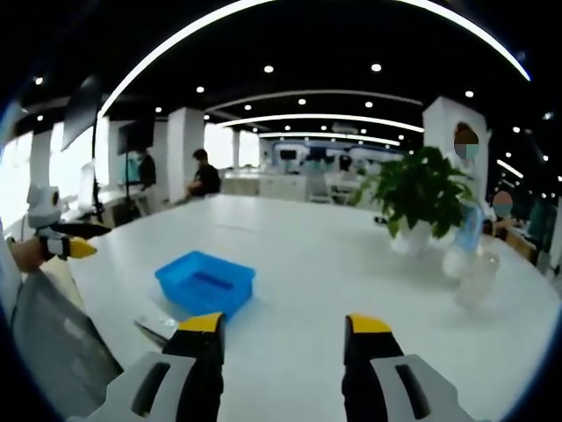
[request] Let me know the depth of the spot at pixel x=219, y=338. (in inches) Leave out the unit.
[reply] 3.0
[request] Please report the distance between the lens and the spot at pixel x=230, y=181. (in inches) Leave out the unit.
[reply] 132.5
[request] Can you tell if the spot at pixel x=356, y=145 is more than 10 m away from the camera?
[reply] no
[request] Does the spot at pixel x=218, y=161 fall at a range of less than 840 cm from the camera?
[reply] yes
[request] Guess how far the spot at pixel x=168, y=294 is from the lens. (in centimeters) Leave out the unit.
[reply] 29.0
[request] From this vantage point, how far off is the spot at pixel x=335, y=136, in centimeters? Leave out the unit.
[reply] 446.4
